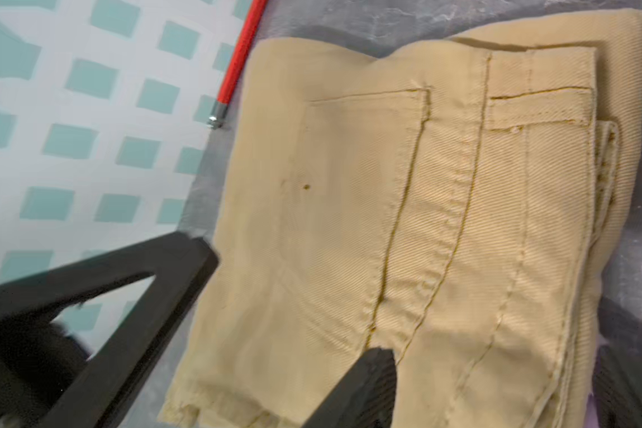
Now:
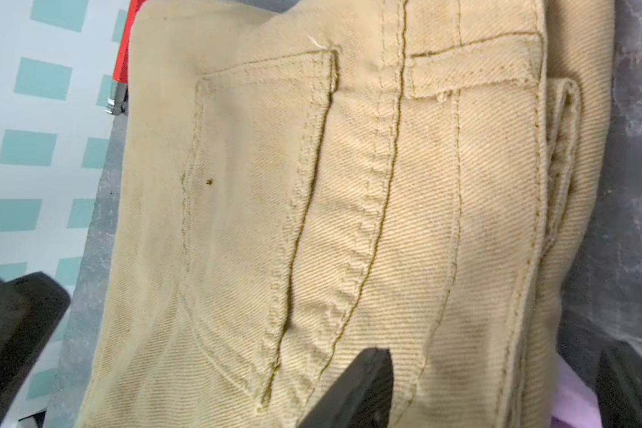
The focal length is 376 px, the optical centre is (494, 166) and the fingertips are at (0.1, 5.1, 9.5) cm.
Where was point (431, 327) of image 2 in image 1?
[503, 298]
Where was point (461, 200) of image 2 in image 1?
[527, 205]
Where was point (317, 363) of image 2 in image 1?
[412, 322]
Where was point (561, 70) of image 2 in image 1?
[606, 114]
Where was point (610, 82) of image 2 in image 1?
out of view
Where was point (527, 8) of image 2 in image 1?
[583, 70]
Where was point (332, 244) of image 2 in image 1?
[422, 235]
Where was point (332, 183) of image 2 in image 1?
[422, 189]
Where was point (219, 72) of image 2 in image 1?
[327, 100]
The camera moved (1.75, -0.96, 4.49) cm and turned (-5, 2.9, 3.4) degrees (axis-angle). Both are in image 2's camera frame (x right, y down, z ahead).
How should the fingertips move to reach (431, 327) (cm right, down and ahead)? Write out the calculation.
Match in image 1: (503, 298)
Lens distortion: small
With the camera's turn undone = (503, 298) rotated by (5, -2.9, -3.4) degrees = (491, 262)
Shift in y = 262 − 327 = -65 px
Pixels from centre = 262 − 166 = 96 px
Depth = (focal length × move down − pixels from centre × move ahead) / shift = (376 × (-0.96) − 96 × 4.49) / (-65) = (-360.96 − 431.04) / (-65) = -792 / (-65) = 12.2 cm
Right of the camera ≈ -2.0 cm
Down from the camera ≈ 4.9 cm
Offset = (right, down, depth) − fingertips = (-2.0, 4.9, 12.2) − (0.1, 5.1, 9.5) = (-2.1, -0.2, 2.7) cm
Would the fingertips close on that exact spot? no
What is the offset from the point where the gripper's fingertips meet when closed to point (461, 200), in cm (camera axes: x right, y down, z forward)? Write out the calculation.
Match in image 1: (527, 205)
Lens distortion: small
With the camera's turn undone = (527, 205) rotated by (5, -2.9, -3.4) degrees = (509, 171)
Shift in x = 509 − 461 = 48 px
Pixels from centre = 509 − 494 = 15 px
Depth = (focal length × move right − pixels from centre × move ahead) / shift = (376 × 1.75 − 15 × 4.49) / 48 = (658 − 67.35) / 48 = 590.65 / 48 = 12.3 cm
Right of the camera = (x − centre x) × depth / focal length = (461 − 494) × 12.3 / 376 = -1.1 cm
Down from the camera = (y − centre y) × depth / focal length = (200 − 166) × 12.3 / 376 = 1.1 cm
Offset = (right, down, depth) − fingertips = (-1.1, 1.1, 12.3) − (0.1, 5.1, 9.5) = (-1.2, -4.0, 2.8) cm
Would the fingertips close on that exact spot? no
